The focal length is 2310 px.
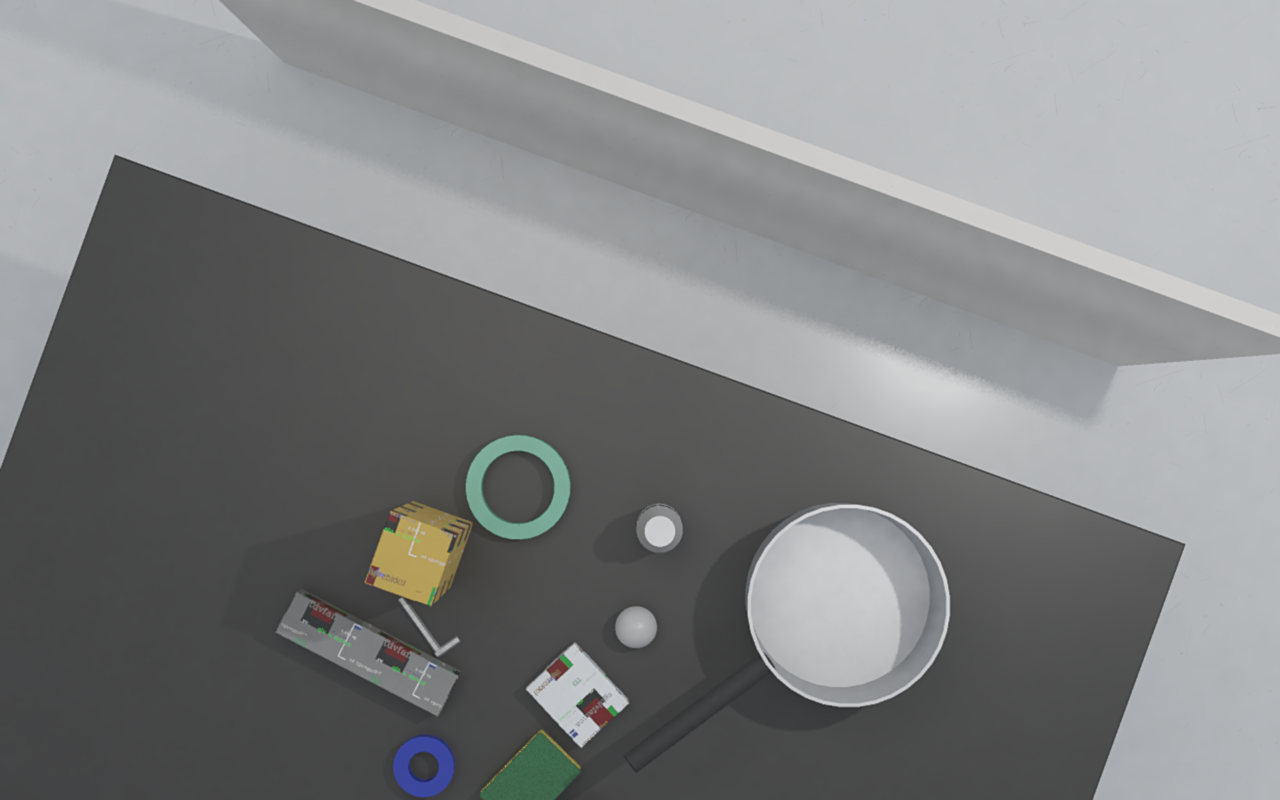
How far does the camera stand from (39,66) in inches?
123.46

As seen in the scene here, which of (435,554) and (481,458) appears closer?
(435,554)

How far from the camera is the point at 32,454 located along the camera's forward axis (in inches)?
94.43

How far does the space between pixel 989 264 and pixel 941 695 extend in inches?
18.31

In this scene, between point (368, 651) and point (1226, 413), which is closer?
point (368, 651)

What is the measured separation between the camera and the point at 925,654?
2320 millimetres

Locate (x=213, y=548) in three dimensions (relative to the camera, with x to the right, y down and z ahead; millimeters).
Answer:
(-443, 154, 2398)

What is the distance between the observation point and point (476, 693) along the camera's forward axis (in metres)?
2.40

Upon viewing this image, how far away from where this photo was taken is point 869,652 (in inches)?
94.26

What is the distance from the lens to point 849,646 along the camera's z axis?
239.4 centimetres

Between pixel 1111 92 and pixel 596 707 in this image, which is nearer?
pixel 596 707

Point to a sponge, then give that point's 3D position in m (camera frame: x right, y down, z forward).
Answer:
(534, 773), at (-0.108, 0.384, 2.374)

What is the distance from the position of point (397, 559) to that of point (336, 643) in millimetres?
223

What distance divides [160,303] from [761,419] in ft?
2.08

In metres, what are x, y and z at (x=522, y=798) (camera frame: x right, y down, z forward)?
(-0.121, 0.410, 2.374)

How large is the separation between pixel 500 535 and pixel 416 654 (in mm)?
148

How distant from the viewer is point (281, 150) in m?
3.14

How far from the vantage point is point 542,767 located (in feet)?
7.79
